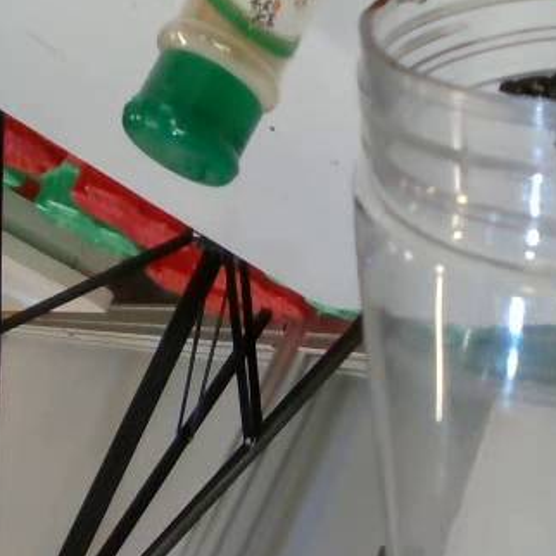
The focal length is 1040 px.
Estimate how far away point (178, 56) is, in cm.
29.3
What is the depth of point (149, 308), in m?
1.569
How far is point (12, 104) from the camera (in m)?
0.685
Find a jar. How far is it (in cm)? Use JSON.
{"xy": [225, 52], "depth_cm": 29.3}
